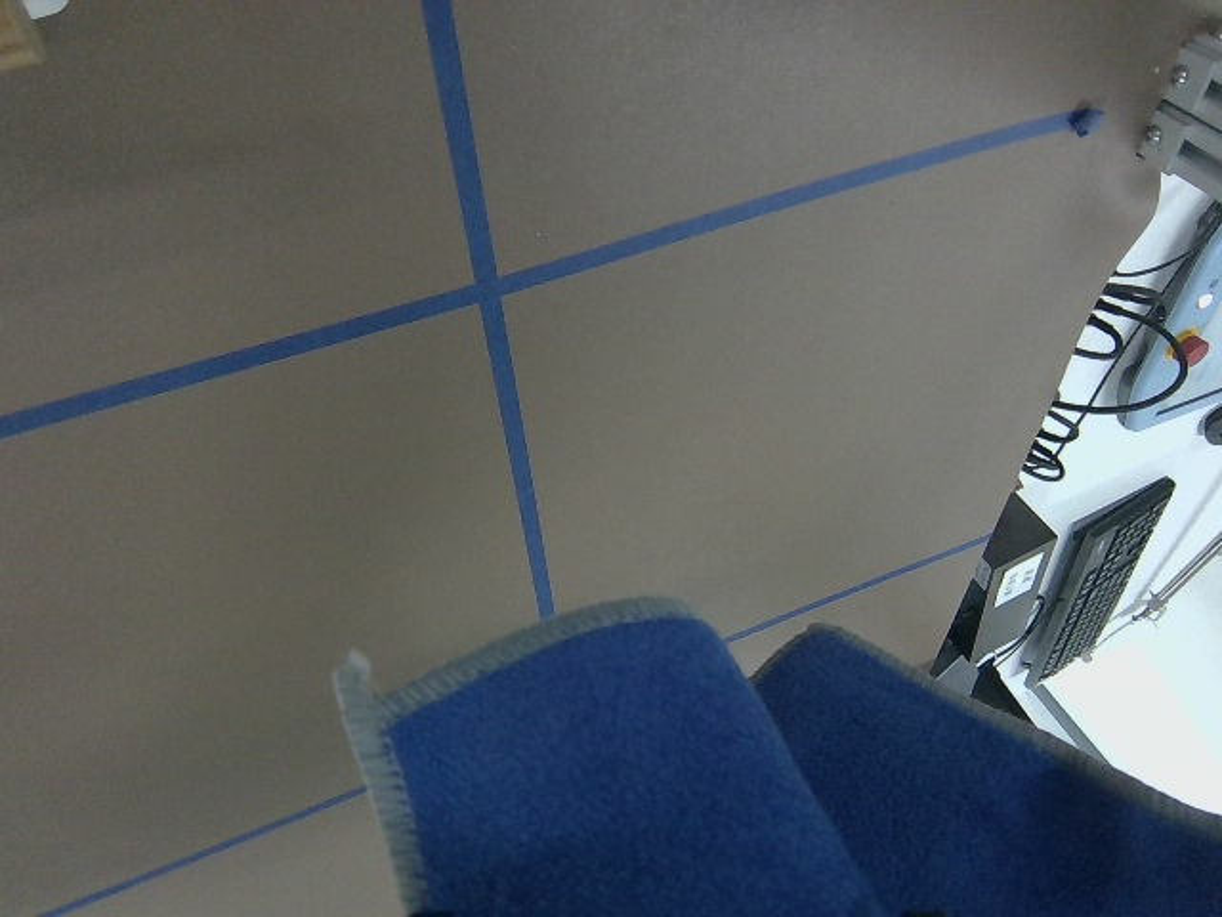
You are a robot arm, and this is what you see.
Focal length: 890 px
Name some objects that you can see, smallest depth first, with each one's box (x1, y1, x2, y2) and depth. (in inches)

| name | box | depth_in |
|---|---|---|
| beige wooden block | [0, 0, 44, 71] | 6.7 |
| black box | [947, 493, 1056, 663] | 40.1 |
| black keyboard | [1023, 478, 1174, 682] | 44.8 |

